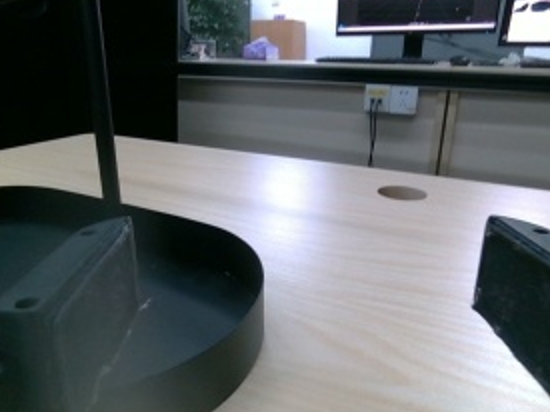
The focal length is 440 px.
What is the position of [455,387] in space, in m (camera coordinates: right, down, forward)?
(0.078, 0.078, 0.187)

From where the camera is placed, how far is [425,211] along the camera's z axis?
1.298 ft

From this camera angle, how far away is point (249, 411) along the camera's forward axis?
173 mm

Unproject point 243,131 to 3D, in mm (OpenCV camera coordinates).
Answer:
(-129, -301, 1752)

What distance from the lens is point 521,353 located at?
0.085 meters

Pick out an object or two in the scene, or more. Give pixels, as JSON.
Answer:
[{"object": "tray", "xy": [235, 313]}]

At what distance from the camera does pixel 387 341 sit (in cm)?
21.7

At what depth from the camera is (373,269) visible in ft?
0.954

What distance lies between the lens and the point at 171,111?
173.7 cm

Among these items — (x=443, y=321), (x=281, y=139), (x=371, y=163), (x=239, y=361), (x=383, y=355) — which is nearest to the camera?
(x=239, y=361)

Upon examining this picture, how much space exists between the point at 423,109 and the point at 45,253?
1.337m

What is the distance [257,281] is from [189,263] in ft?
0.239

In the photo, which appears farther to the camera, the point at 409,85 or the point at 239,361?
the point at 409,85

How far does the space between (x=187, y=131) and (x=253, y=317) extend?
177.7 cm

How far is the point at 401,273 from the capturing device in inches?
11.24

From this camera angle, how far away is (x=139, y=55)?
153.2 cm

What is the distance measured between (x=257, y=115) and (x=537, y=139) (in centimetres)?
95.3

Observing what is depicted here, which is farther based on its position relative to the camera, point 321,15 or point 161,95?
point 321,15
